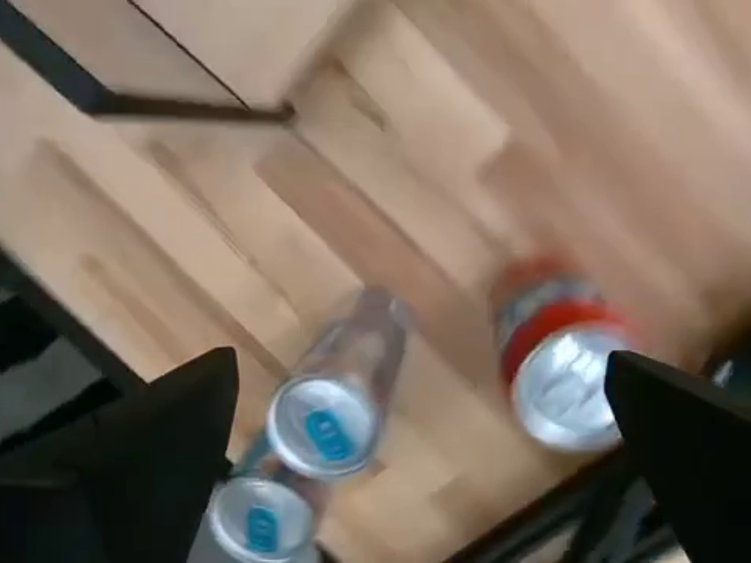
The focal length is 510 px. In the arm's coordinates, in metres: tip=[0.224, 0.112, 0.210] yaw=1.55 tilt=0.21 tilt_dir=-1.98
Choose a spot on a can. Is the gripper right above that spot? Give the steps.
Can: at (326, 416)
Going straight down, the gripper lands at: (473, 216)
Offset right in the picture: about -0.055 m
Offset up in the picture: about -0.069 m
Picture right, in the arm's axes = (cos(yaw), sin(yaw)) = (cos(1.55), sin(1.55)) = (0.021, 1.000)
Picture up, in the arm's axes = (-sin(yaw), cos(yaw)) = (-1.000, 0.021)
Move = offset right * picture right + offset up * picture up = -0.055 * (0.021, 1.000) + (-0.069) * (-1.000, 0.021) = (0.068, -0.056) m
New position = tip + move = (0.224, 0.112) + (0.068, -0.056) = (0.292, 0.056) m
Length of the move = sqrt(0.068^2 + (-0.056)^2) = 0.088 m
Lined up (within 0.02 m)? 0.088 >= 0.02, so no
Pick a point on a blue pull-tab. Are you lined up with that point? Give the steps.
Blue pull-tab: at (337, 448)
Going straight down, the gripper lands at: (473, 216)
Offset right in the picture: about -0.049 m
Offset up in the picture: about -0.084 m
Picture right, in the arm's axes = (cos(yaw), sin(yaw)) = (cos(1.55), sin(1.55)) = (0.021, 1.000)
Picture up, in the arm's axes = (-sin(yaw), cos(yaw)) = (-1.000, 0.021)
Move = offset right * picture right + offset up * picture up = -0.049 * (0.021, 1.000) + (-0.084) * (-1.000, 0.021) = (0.083, -0.051) m
New position = tip + move = (0.224, 0.112) + (0.083, -0.051) = (0.307, 0.061) m
Length of the move = sqrt(0.083^2 + (-0.051)^2) = 0.097 m
Lined up (within 0.02 m)? 0.097 >= 0.02, so no
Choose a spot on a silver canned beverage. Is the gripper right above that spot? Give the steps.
Silver canned beverage: at (268, 505)
Going straight down, the gripper lands at: (473, 216)
Offset right in the picture: about -0.083 m
Offset up in the picture: about -0.118 m
Picture right, in the arm's axes = (cos(yaw), sin(yaw)) = (cos(1.55), sin(1.55)) = (0.021, 1.000)
Picture up, in the arm's axes = (-sin(yaw), cos(yaw)) = (-1.000, 0.021)
Move = offset right * picture right + offset up * picture up = -0.083 * (0.021, 1.000) + (-0.118) * (-1.000, 0.021) = (0.116, -0.085) m
New position = tip + move = (0.224, 0.112) + (0.116, -0.085) = (0.340, 0.027) m
Length of the move = sqrt(0.116^2 + (-0.085)^2) = 0.144 m
Lined up (within 0.02 m)? 0.144 >= 0.02, so no
